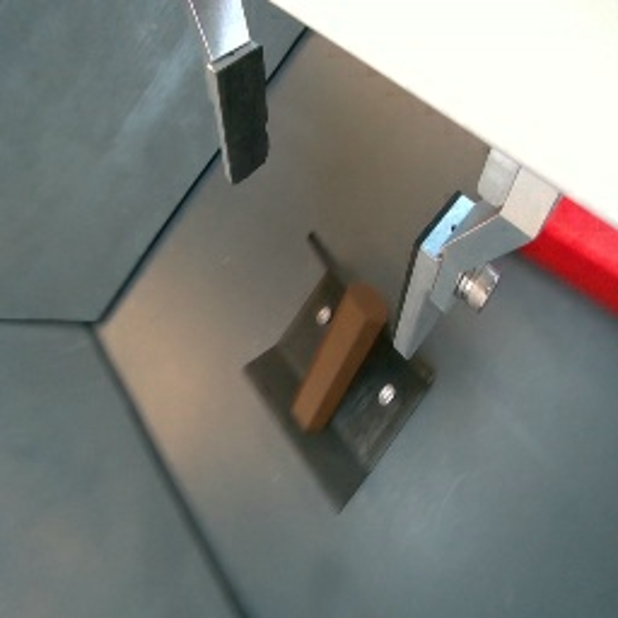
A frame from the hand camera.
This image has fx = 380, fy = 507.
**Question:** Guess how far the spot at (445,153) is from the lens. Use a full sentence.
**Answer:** By my estimate, the spot at (445,153) is 13.5 inches from the camera.

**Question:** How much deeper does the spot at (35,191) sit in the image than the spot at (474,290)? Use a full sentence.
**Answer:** The additional distance from the camera to the spot at (35,191), beyond the spot at (474,290), is 10.5 inches.

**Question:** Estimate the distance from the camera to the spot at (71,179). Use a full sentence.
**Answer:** The distance between the camera and the spot at (71,179) comes out to 15.1 inches.

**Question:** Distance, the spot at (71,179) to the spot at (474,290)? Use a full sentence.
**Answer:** The distance from the spot at (71,179) to the spot at (474,290) is 16.0 inches.

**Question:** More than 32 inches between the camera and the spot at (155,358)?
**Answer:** No.

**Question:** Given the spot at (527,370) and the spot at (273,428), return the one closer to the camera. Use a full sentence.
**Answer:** Of the spot at (527,370) and the spot at (273,428), the camera is closer to the spot at (527,370).

